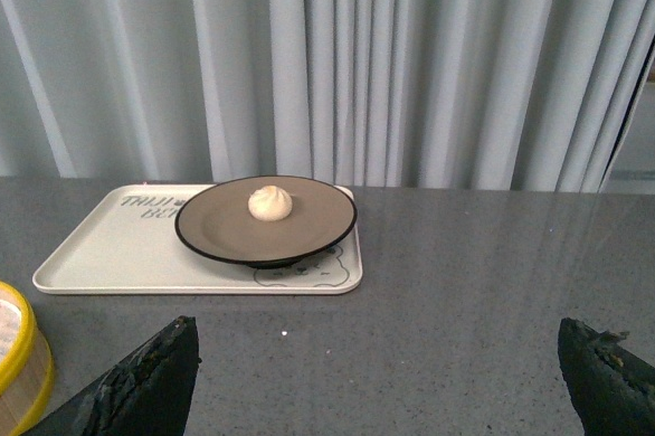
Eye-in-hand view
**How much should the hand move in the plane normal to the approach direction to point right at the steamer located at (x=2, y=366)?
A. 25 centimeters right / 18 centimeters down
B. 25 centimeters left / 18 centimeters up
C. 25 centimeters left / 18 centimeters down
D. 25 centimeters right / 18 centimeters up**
C. 25 centimeters left / 18 centimeters down

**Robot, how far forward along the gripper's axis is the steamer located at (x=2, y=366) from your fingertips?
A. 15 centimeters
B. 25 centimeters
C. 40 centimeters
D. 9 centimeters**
A. 15 centimeters

